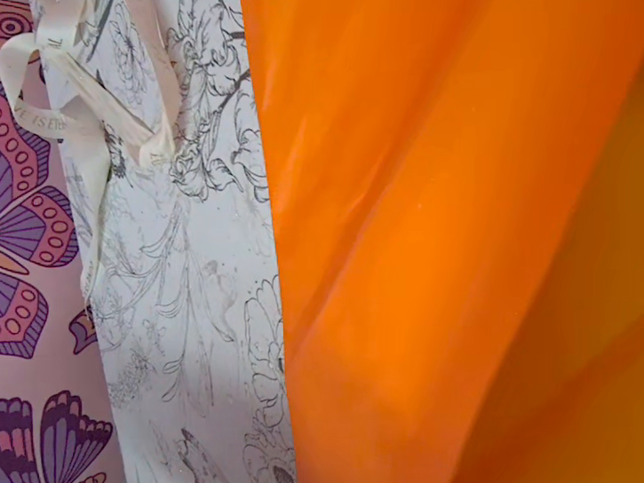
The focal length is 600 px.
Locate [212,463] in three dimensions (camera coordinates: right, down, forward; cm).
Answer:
(-7.9, 15.9, 46.7)

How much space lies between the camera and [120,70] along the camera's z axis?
1.501 feet

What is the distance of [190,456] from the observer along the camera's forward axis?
501mm

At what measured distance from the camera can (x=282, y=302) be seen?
0.340m

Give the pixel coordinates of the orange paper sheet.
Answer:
(476,98)

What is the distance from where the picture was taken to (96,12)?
1.540 ft

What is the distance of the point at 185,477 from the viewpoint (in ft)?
1.708

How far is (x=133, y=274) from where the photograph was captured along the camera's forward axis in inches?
20.44

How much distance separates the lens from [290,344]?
34.1cm

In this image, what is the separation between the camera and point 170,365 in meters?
0.493

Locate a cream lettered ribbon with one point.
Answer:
[71,52]

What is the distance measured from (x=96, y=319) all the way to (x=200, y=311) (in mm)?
237

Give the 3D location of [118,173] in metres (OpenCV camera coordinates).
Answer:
(-0.158, -0.050, 0.502)

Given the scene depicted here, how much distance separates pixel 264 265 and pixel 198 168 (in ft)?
0.266

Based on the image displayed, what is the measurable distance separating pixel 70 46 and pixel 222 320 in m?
0.243
